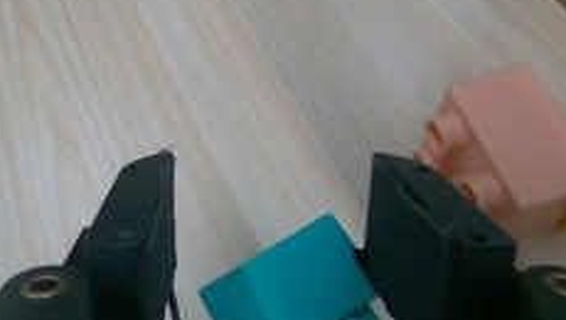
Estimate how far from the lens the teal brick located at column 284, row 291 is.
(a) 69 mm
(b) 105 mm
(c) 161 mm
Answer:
b
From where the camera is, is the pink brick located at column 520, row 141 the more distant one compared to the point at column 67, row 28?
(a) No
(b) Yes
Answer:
a
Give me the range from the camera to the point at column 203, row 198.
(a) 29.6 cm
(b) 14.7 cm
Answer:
b
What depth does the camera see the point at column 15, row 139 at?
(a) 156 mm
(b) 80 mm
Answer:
a
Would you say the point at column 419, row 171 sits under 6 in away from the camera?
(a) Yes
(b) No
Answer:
a
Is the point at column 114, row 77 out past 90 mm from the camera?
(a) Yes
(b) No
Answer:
a
